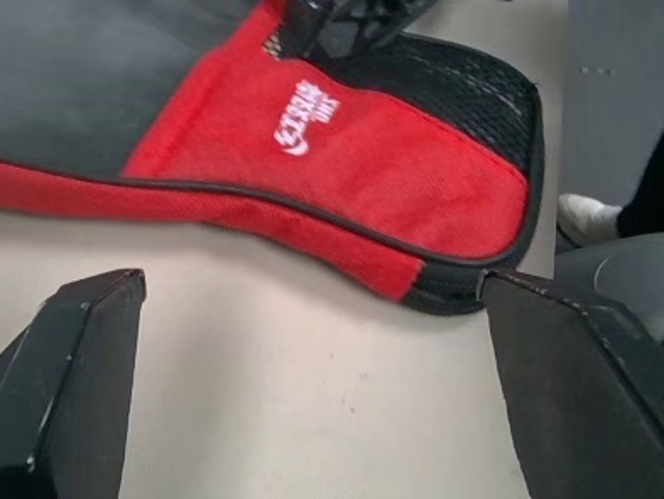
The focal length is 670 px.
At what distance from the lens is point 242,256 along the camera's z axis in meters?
0.209

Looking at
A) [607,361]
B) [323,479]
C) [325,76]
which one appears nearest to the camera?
[607,361]

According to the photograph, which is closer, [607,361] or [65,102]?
[607,361]

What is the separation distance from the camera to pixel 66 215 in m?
0.196

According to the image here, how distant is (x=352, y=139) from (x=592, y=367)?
165mm

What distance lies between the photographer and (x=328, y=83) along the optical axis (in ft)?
0.809

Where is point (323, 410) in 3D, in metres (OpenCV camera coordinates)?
(-0.003, 0.046, 0.191)

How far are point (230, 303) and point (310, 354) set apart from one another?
0.028 m

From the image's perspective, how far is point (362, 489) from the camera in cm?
18.3

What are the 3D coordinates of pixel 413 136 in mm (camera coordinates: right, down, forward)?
(28, -40, 241)

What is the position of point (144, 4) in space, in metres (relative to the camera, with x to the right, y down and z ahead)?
(-0.071, -0.093, 0.242)

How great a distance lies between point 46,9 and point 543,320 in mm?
208

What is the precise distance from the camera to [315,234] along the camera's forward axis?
0.670 ft

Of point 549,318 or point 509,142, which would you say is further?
point 509,142

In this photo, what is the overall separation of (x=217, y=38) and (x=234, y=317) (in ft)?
0.363

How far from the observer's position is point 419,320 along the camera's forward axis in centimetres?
21.7

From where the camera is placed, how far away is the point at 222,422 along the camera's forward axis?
0.181 metres

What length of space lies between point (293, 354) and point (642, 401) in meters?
0.136

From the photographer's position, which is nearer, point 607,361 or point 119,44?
point 607,361

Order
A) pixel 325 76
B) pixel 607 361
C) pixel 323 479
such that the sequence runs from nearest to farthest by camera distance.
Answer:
pixel 607 361
pixel 323 479
pixel 325 76

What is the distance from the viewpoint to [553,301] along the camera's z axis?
0.087 m

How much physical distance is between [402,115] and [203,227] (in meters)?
0.086

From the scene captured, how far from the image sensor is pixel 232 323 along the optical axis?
19.6 centimetres
